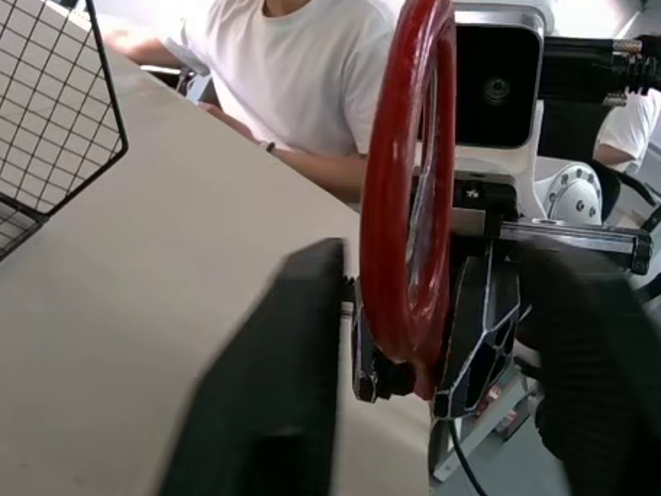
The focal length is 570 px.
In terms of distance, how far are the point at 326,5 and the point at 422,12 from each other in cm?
89.8

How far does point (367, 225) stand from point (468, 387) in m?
0.05

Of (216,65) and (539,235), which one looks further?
(216,65)

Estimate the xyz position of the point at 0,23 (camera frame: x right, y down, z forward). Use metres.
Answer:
(-0.321, -0.220, 0.575)

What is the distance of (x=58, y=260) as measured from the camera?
34.5cm

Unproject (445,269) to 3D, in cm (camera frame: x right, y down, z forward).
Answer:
(2.1, 0.4, 10.2)

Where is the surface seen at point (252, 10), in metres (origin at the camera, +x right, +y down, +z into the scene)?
(-0.126, -0.386, 0.927)

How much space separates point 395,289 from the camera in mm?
71

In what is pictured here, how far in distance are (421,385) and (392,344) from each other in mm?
28

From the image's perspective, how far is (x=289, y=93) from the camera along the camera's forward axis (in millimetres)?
922

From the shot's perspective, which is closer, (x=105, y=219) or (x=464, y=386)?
(x=464, y=386)

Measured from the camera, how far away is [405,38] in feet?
0.23

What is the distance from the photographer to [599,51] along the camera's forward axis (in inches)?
6.16

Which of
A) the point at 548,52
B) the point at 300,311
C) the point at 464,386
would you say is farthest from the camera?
the point at 548,52

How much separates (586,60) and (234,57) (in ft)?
2.83

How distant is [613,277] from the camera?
0.260 feet

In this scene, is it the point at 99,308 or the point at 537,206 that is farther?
the point at 99,308

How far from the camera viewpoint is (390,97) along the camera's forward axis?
0.07 m

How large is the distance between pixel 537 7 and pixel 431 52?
101 millimetres

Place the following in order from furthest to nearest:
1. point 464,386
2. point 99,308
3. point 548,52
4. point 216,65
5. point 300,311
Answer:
point 216,65 → point 99,308 → point 548,52 → point 464,386 → point 300,311

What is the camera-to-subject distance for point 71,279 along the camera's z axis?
0.34 metres

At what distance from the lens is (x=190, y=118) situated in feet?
2.45

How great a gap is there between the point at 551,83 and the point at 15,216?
0.32 m
